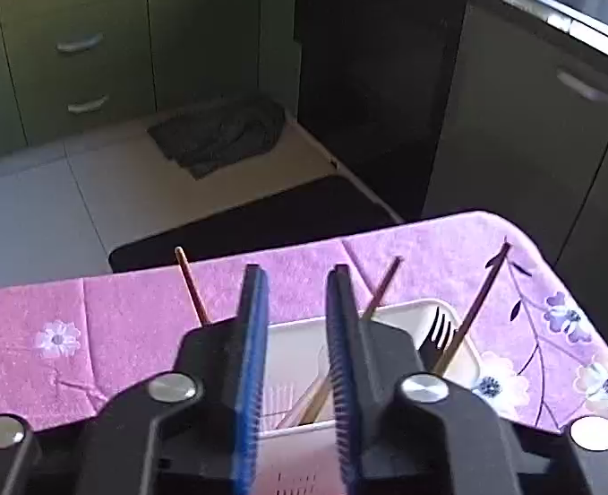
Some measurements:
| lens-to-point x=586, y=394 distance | 44cm |
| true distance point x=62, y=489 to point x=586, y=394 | 48cm |
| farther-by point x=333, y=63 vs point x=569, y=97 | 59cm |
